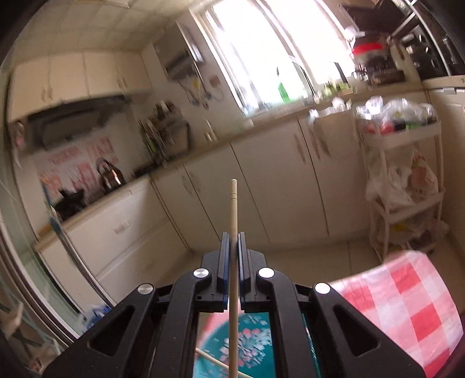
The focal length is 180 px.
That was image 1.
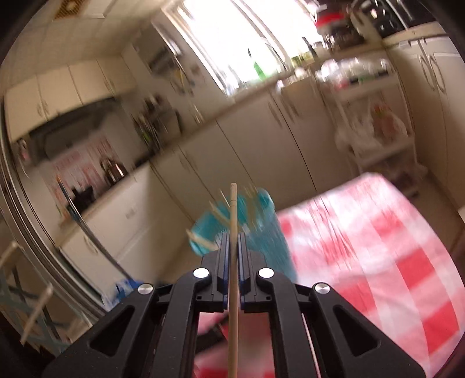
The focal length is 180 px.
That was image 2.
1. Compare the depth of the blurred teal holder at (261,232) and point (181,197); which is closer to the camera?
the blurred teal holder at (261,232)
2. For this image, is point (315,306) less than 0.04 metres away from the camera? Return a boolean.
false
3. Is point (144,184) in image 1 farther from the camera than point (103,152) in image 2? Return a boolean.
false
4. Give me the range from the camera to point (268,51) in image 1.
1.113 metres
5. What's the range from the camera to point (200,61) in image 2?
1.287 metres
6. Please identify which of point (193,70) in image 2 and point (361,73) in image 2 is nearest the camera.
point (361,73) in image 2
